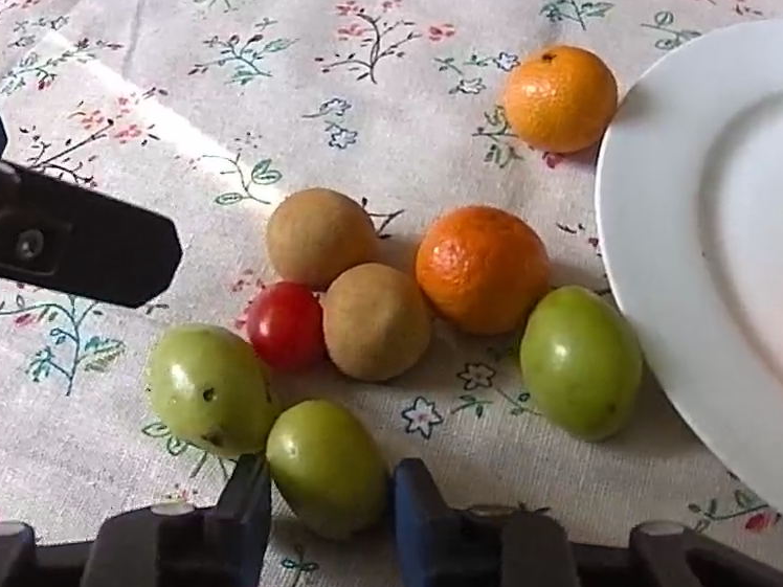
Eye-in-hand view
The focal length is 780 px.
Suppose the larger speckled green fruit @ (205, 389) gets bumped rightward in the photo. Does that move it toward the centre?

yes

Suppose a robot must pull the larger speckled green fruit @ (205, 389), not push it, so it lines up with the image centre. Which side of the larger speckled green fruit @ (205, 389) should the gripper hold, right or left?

right

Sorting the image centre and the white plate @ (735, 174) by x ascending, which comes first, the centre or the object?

the centre

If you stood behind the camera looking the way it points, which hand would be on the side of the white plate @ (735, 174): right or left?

right

